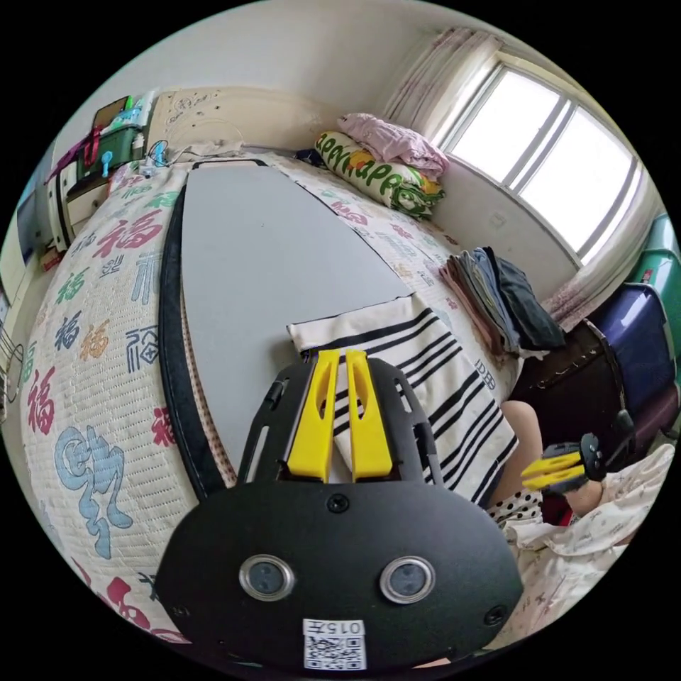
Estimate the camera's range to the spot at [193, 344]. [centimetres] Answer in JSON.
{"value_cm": 23.0}
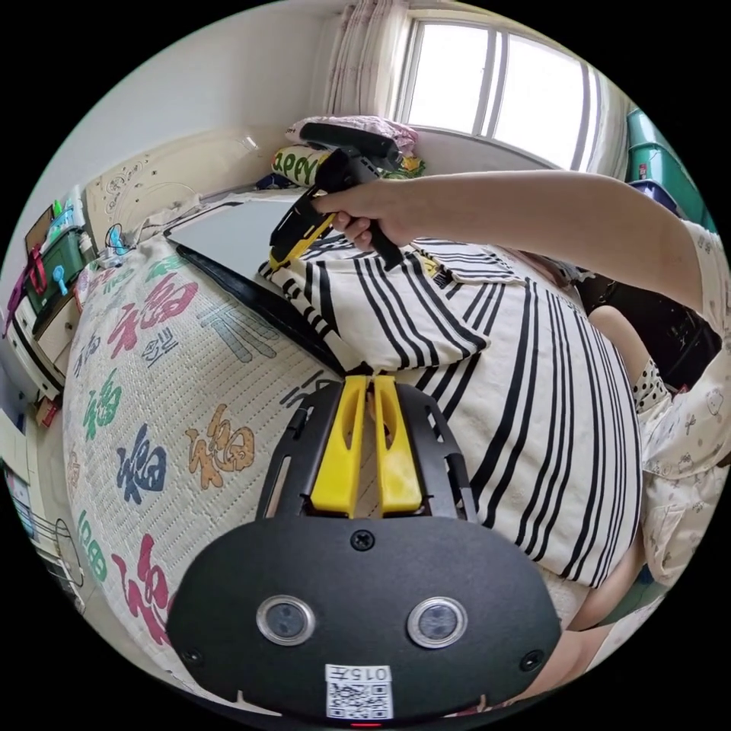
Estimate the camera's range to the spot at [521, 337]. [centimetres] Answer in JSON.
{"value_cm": 27.8}
